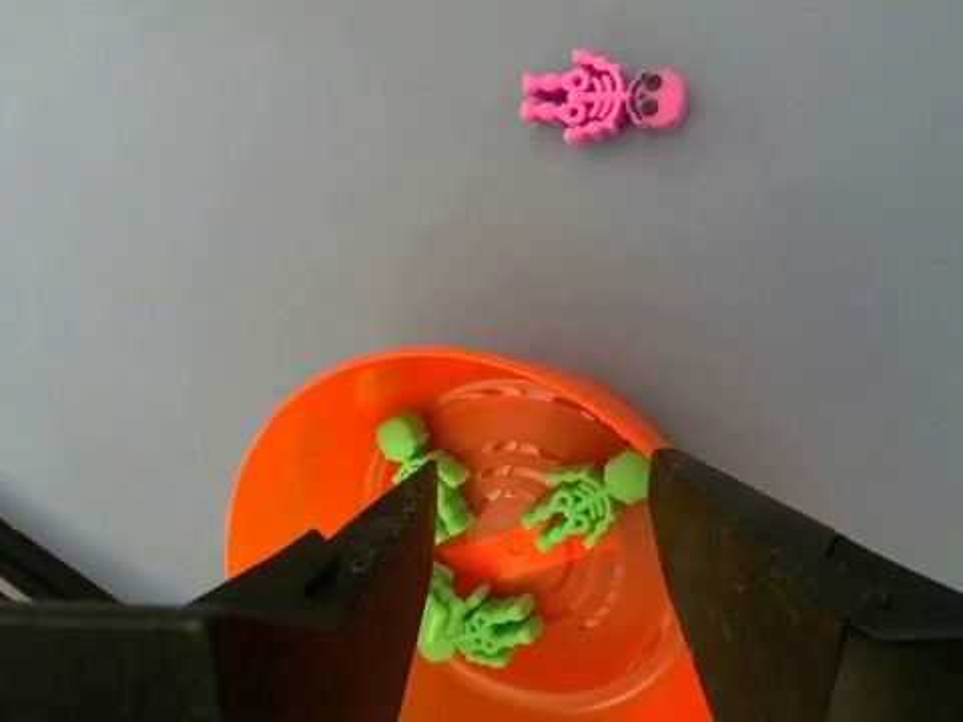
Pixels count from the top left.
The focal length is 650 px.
Would the gripper still be short of the orange bowl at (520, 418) after advancing 4 cm in the direction it points? (Y/N)
Y
Sideways and up-down adjustment to point the claw at the pink skeleton trinket (cm)?
right 1.3 cm, then up 6.2 cm
How far ahead of the fingertips, along the gripper's axis, is the pink skeleton trinket (cm)?
about 5.2 cm
